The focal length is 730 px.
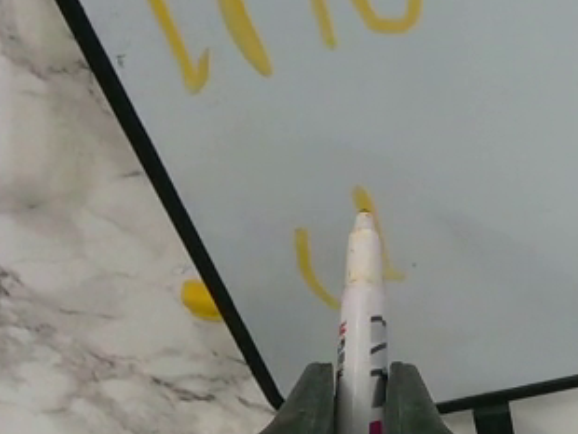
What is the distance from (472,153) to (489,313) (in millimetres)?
59

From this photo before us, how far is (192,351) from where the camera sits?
32.0 cm

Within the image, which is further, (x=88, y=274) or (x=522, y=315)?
(x=88, y=274)

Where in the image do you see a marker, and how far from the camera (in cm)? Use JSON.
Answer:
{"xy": [357, 300], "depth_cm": 15.3}

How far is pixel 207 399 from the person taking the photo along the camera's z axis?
0.313 metres

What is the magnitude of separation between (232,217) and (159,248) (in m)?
0.111

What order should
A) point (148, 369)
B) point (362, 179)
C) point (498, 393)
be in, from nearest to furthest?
point (362, 179)
point (498, 393)
point (148, 369)

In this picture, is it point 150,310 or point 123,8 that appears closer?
point 123,8

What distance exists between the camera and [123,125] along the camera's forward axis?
0.221 metres

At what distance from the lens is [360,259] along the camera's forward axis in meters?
0.165

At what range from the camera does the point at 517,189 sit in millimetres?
212

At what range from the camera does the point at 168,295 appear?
12.94 inches

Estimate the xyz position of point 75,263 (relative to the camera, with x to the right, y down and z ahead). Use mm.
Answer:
(-95, 22, 348)

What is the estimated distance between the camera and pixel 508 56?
0.194m

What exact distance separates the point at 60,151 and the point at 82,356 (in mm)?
96

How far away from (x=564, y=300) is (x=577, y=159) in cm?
5.1

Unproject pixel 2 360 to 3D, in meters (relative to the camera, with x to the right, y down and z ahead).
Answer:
(-0.130, 0.067, 0.351)

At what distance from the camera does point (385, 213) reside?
0.223 m
